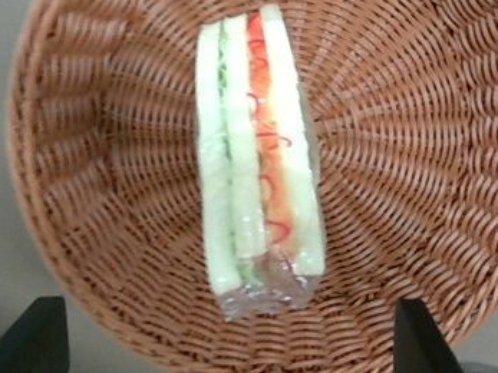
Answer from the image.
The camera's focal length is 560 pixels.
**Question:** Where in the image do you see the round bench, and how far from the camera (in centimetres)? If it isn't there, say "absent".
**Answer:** absent

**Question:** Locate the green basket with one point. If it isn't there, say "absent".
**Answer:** absent

